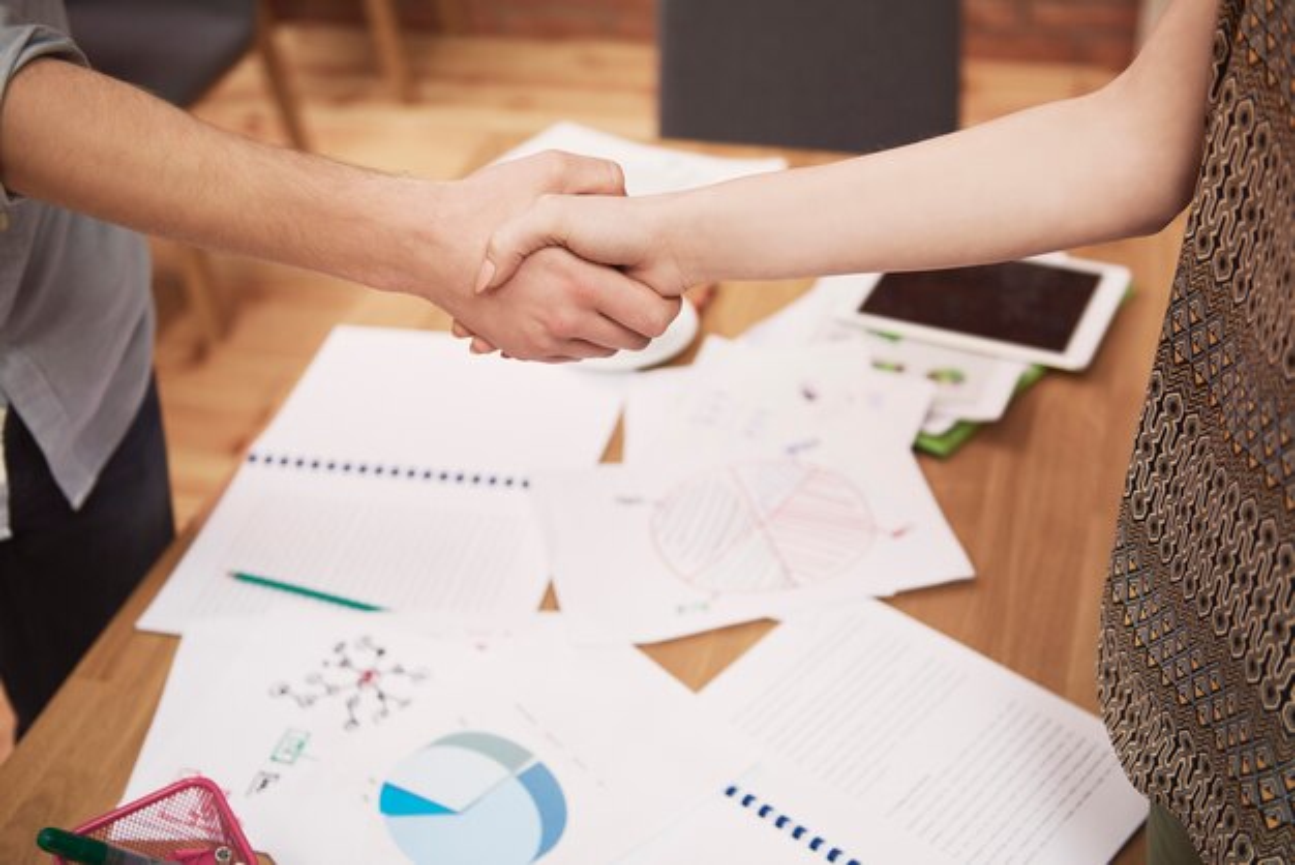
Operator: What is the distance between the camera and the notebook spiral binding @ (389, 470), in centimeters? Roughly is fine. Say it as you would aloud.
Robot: One hundred fifty-five centimetres
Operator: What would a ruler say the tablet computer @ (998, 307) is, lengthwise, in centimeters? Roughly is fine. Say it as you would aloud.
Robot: Twenty-one centimetres
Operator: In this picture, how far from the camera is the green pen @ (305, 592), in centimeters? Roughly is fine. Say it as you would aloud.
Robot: One hundred forty-five centimetres
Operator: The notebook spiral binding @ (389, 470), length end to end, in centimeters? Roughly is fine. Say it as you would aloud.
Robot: Twenty centimetres
